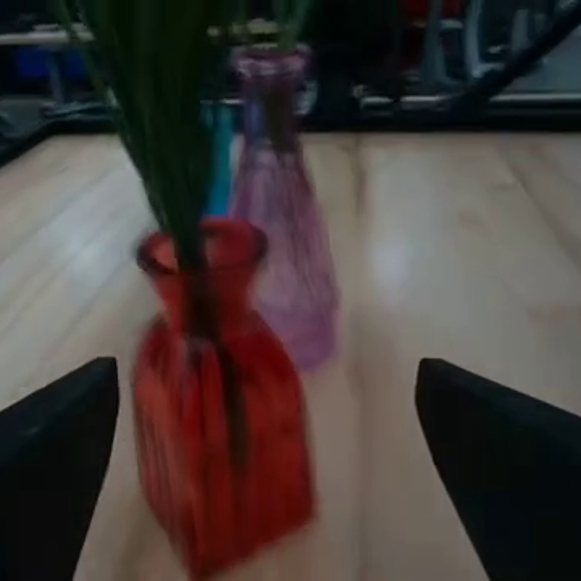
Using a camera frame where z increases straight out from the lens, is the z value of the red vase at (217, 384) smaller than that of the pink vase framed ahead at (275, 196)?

yes

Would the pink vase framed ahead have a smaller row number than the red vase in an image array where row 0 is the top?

yes

